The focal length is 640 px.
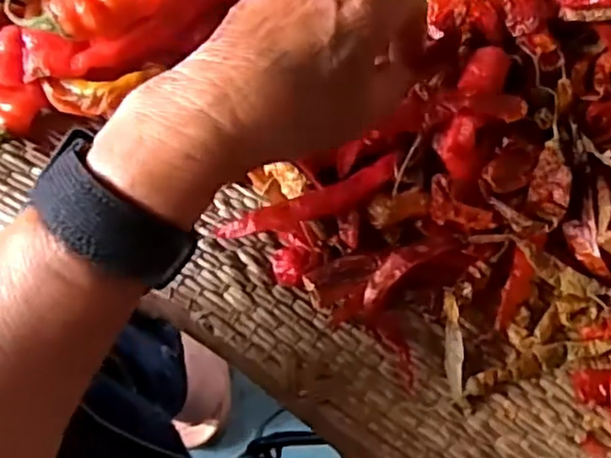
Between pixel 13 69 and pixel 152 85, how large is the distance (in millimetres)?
142

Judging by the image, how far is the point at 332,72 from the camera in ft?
0.787

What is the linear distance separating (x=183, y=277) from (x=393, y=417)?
0.127 metres

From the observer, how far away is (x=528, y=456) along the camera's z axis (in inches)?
12.71

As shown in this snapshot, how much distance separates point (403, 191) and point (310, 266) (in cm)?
6.3

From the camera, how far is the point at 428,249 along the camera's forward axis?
13.14 inches

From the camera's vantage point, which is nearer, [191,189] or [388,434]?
[191,189]

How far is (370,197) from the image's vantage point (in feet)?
1.114

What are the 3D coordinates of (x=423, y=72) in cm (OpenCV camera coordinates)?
(5.8, -7.7, 29.9)

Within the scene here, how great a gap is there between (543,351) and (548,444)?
45 millimetres

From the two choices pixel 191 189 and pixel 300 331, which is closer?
pixel 191 189

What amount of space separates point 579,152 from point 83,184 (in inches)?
9.36

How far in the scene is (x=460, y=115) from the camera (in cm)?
32.5

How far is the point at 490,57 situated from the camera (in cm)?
34.6

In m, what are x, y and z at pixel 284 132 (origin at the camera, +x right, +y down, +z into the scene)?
(-0.007, -0.037, 0.245)

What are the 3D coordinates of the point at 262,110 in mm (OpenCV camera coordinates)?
(-14, -43, 231)

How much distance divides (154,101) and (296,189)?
0.422 feet

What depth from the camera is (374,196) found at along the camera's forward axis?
1.115 feet

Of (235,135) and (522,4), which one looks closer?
(235,135)

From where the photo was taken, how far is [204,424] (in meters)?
0.688

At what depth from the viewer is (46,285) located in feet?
0.745
